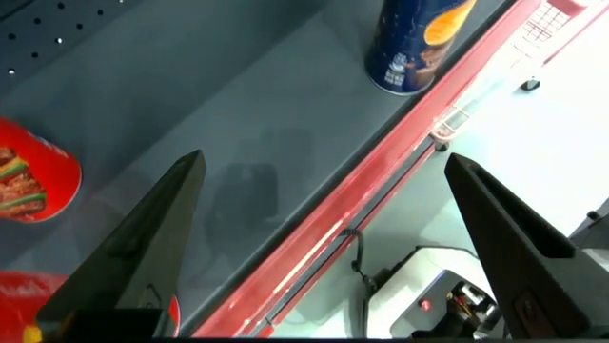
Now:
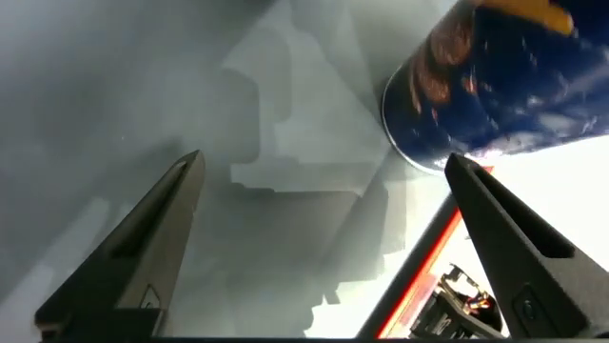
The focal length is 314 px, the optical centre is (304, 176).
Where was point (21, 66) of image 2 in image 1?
[215, 19]
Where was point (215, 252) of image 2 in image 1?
[296, 101]
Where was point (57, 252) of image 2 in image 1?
[221, 94]
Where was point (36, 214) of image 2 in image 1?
[214, 78]
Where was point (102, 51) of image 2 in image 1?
[251, 15]
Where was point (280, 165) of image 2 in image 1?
[333, 67]
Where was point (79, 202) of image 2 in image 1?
[234, 75]
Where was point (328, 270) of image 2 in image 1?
[354, 115]
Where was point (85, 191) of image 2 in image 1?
[237, 70]
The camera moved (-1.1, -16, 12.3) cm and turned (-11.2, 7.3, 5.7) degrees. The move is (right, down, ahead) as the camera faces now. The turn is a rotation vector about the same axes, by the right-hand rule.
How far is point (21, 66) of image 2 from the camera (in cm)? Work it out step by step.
Same point in image 1: (215, 19)
Lens distortion: small
Without the rotation = (215, 19) rotated by (11.2, -7.3, -5.7) degrees = (133, -65)
Disparity in y = -65 - 66 = -131 px
Pixels from centre = -65 - 176 = -241 px
Depth = (focal length * move down - pixels from centre * move ahead) / disparity = (314 * (-16) - (-241) * 12.3) / (-131) = (-5024 - (-2964.3)) / (-131) = -2059.7 / (-131) = 15.7 cm
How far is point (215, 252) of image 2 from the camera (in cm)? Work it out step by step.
Same point in image 1: (296, 101)
Lens distortion: small
Without the rotation = (296, 101) rotated by (11.2, -7.3, -5.7) degrees = (242, 34)
Disparity in y = 34 - 252 = -218 px
Pixels from centre = 34 - 176 = -142 px
Depth = (focal length * move down - pixels from centre * move ahead) / disparity = (314 * (-16) - (-142) * 12.3) / (-218) = (-5024 - (-1746.6)) / (-218) = -3277.4 / (-218) = 15.0 cm
